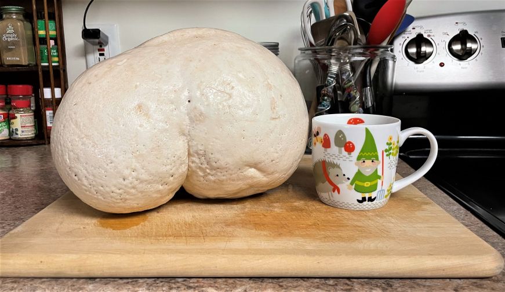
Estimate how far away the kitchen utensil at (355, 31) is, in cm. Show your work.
Endpoints: (347, 10), (363, 44)
Real size ≈ 8.6 cm
Size in pixels = √((363 - 347)² + (44 - 10)²) = 38 px
Focal length ≈ 390 px
Distance from the camera = focal length · real size / size in pixels = 390 · 8.6 / 38 = 88.3 cm
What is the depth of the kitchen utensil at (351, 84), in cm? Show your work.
Endpoints: (343, 62), (360, 113)
Real size ≈ 12.4 cm
Size in pixels = √((360 - 343)² + (113 - 62)²) = 54 px
Distance from the camera = focal length · real size / size in pixels = 390 · 12.4 / 54 = 89.6 cm
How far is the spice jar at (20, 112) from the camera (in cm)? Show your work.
Endpoints: (20, 84), (24, 139)
Real size ≈ 16.2 cm
Size in pixels = √((24 - 20)² + (139 - 84)²) = 55 px
Distance from the camera = focal length · real size / size in pixels = 390 · 16.2 / 55 = 114.9 cm
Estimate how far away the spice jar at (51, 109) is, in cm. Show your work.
Endpoints: (48, 87), (48, 136)
Real size ≈ 14.9 cm
Size in pixels = 136 - 87 = 49 px
Distance from the camera = focal length · real size / size in pixels = 390 · 14.9 / 49 = 118.6 cm
